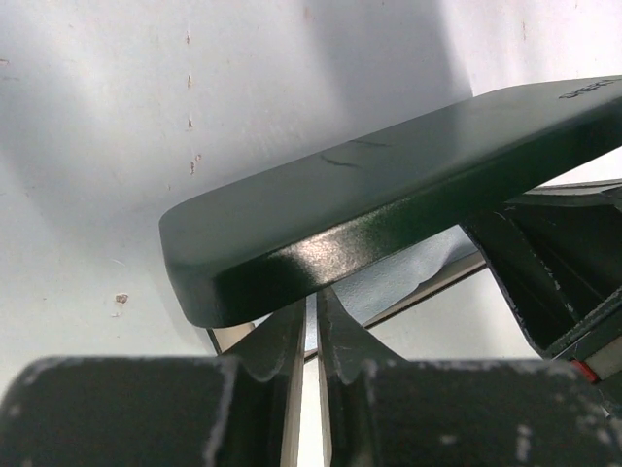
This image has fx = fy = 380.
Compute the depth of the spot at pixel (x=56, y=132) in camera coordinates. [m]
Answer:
around 0.127 m
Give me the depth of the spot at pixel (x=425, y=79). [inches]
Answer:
around 6.9 in
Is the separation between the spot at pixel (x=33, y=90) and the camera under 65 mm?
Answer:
nope
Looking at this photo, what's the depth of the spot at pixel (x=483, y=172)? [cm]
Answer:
around 9.3 cm
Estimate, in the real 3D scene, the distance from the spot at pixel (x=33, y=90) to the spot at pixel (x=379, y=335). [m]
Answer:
around 0.174 m
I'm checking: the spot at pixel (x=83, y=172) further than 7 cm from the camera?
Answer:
yep
